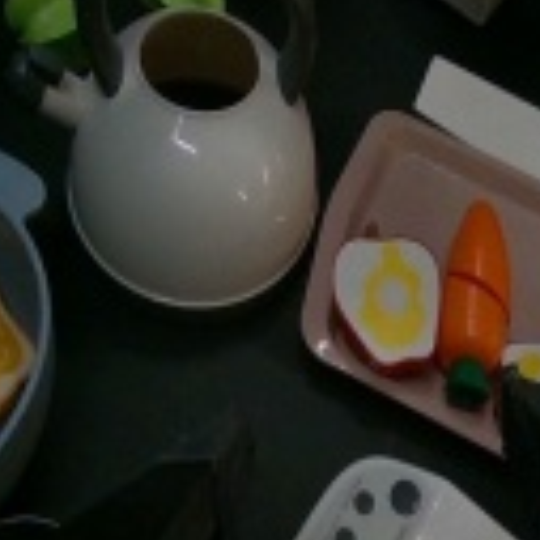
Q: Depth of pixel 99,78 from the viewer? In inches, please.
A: around 12 in
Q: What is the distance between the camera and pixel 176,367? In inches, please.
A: around 12 in
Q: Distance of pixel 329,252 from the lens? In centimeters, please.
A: around 33 cm
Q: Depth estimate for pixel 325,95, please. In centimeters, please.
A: around 41 cm
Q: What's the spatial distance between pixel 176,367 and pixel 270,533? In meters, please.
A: around 0.07 m
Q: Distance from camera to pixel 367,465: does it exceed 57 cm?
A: no
